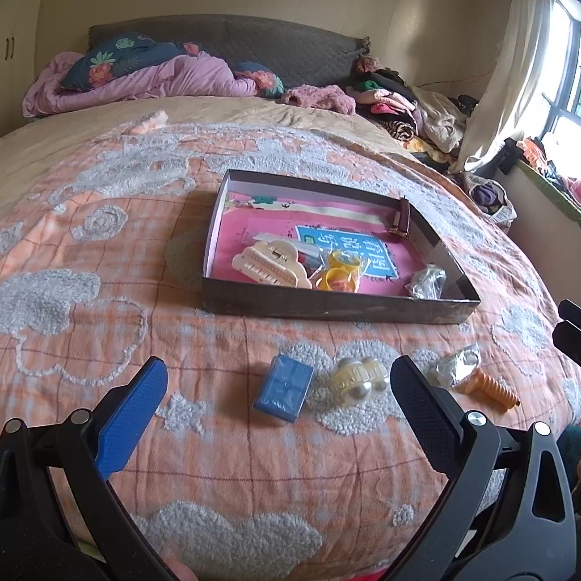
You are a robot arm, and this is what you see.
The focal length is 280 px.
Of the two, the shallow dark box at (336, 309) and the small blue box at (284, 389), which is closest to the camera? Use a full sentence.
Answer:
Between the shallow dark box at (336, 309) and the small blue box at (284, 389), the lens is nearest to the small blue box.
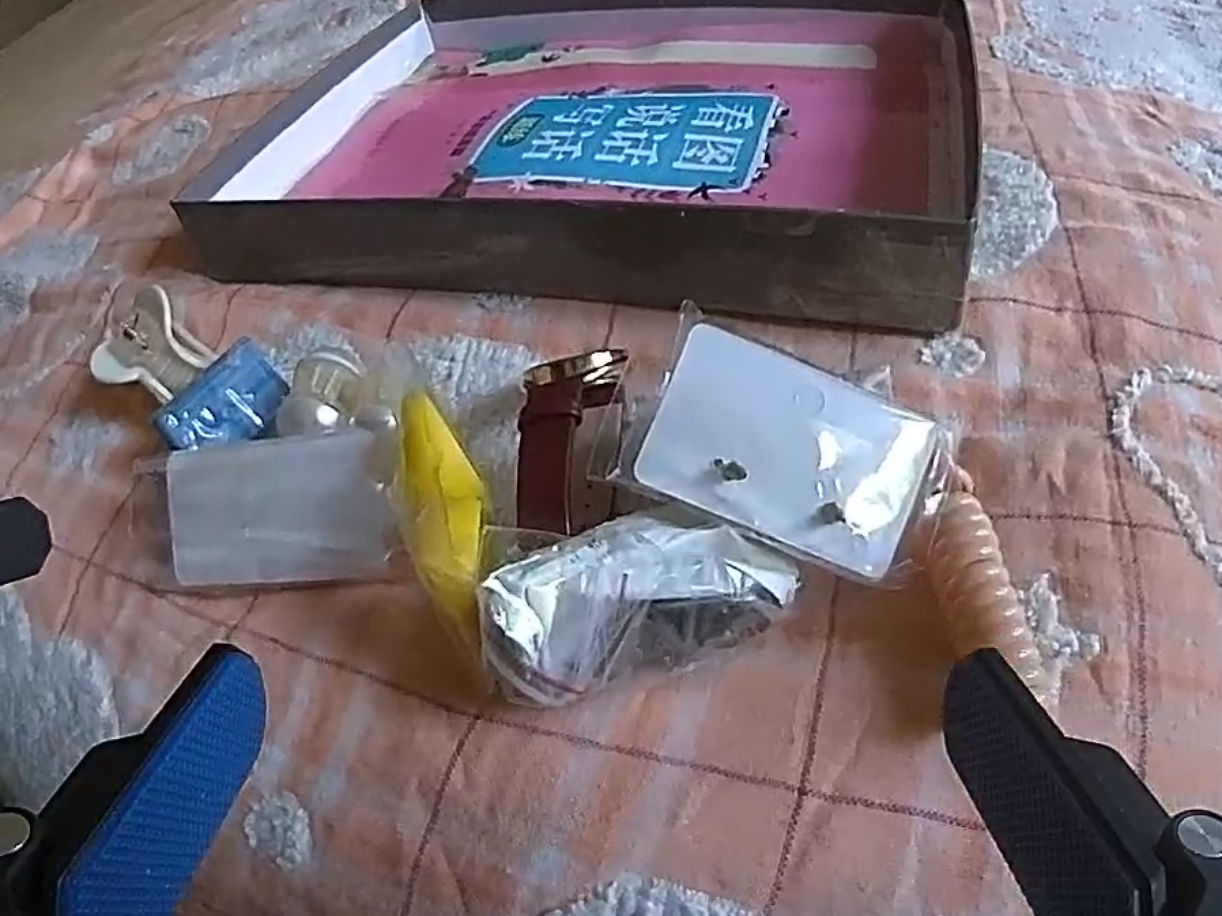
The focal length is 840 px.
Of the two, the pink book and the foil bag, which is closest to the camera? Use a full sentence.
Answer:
Between the pink book and the foil bag, the lens is nearest to the foil bag.
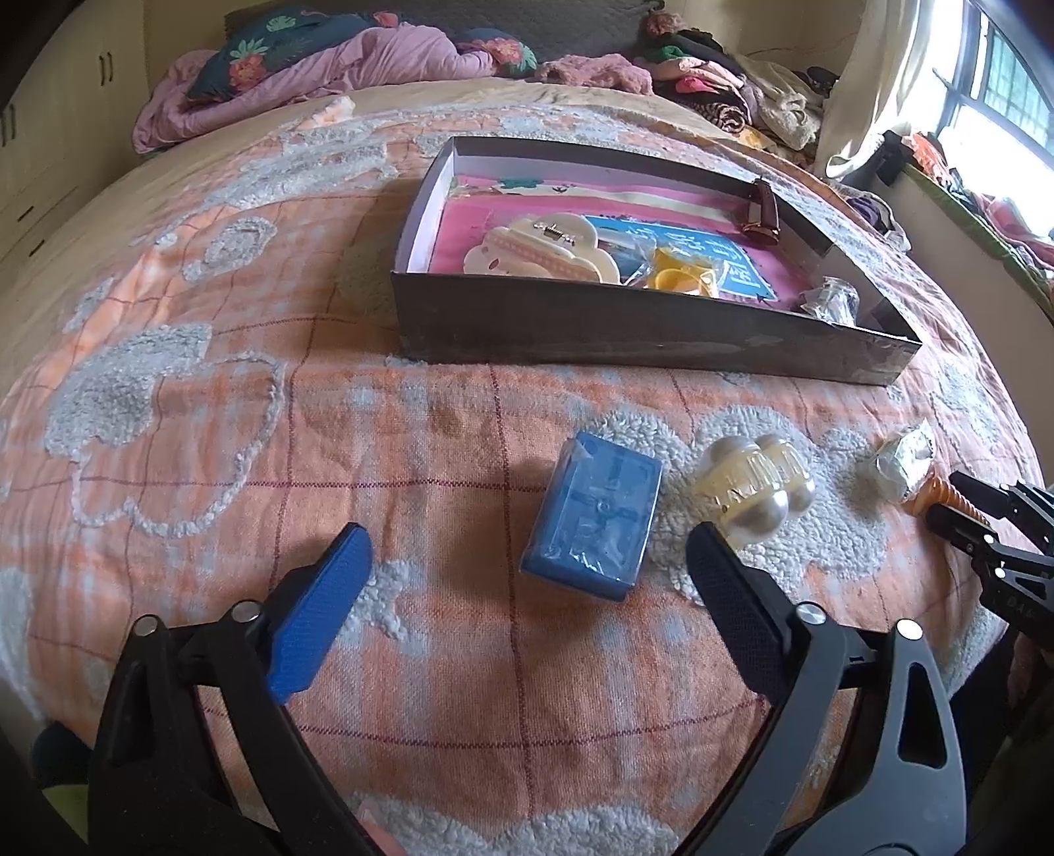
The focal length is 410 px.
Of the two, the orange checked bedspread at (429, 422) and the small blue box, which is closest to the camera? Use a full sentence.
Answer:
Between the orange checked bedspread and the small blue box, the lens is nearest to the small blue box.
